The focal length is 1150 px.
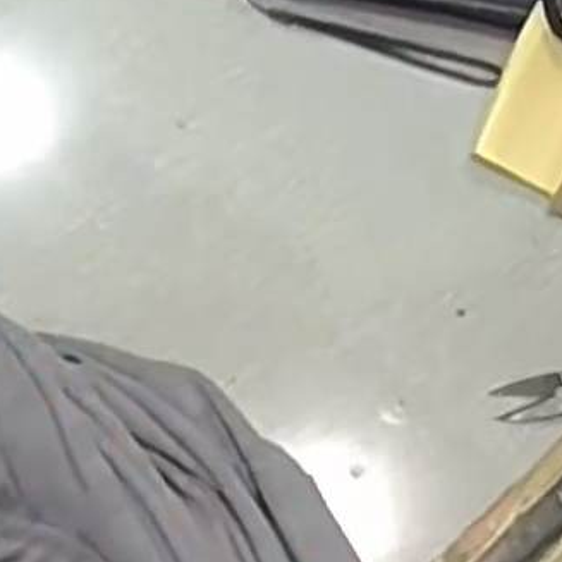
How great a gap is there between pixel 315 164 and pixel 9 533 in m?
0.258

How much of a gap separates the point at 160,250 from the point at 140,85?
95 mm

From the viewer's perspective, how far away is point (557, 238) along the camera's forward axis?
58.0cm

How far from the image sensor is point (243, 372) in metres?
0.569

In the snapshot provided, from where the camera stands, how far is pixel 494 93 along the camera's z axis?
60.4 centimetres

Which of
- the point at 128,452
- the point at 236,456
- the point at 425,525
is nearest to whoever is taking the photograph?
the point at 128,452

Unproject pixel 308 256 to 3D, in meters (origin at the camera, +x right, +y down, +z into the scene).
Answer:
(0.014, -0.012, 0.587)

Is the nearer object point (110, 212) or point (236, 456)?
point (236, 456)

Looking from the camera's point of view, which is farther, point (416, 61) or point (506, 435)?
point (416, 61)

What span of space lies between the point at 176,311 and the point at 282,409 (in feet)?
0.241

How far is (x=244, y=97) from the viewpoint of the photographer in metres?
0.618

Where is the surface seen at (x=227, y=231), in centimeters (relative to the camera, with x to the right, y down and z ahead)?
(-2.7, -2.5, 59.5)

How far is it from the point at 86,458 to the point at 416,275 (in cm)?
21.5

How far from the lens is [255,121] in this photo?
61.4cm

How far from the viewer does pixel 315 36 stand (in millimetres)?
624

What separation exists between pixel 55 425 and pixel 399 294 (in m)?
0.207

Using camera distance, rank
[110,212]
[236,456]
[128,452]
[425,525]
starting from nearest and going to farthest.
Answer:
[128,452] < [236,456] < [425,525] < [110,212]

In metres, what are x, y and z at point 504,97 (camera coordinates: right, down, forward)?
(0.118, -0.097, 0.602)

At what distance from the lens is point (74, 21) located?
0.639 m

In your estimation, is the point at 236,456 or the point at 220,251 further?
the point at 220,251

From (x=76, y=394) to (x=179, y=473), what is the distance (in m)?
0.058

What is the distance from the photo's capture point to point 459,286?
1.891 feet

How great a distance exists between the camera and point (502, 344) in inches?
22.32
